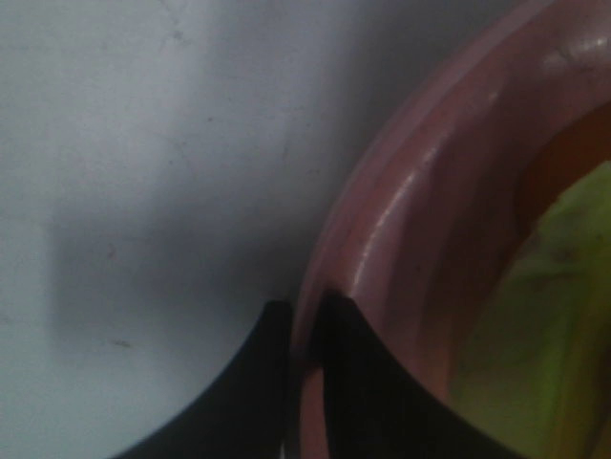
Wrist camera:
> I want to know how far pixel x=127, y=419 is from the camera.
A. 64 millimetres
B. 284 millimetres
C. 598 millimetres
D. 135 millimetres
D.
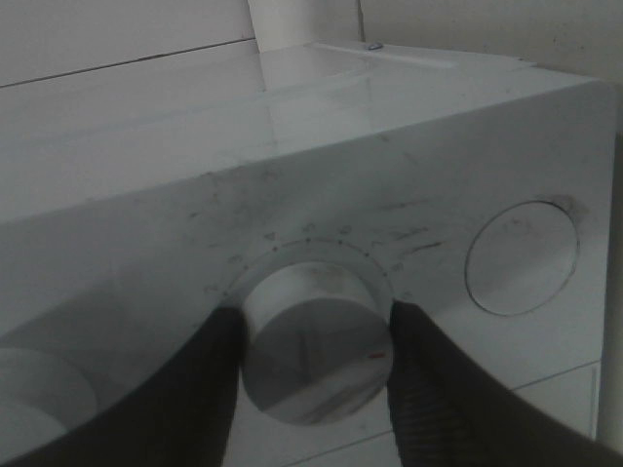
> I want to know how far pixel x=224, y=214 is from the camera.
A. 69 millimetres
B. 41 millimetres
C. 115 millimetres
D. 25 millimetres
C.
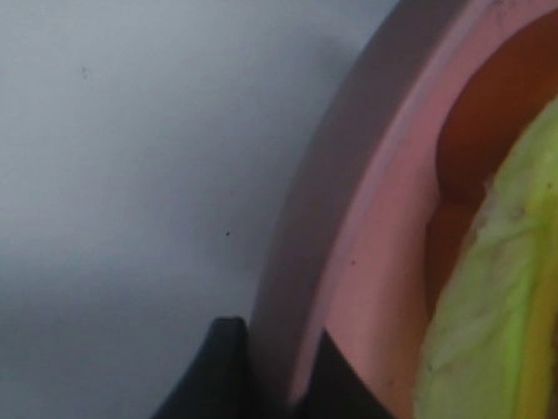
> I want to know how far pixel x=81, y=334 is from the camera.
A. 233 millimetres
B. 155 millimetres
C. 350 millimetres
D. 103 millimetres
A.
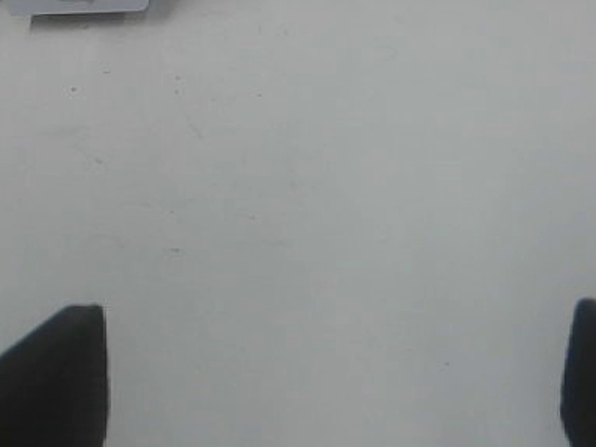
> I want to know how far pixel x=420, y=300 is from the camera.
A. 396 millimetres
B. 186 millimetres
A.
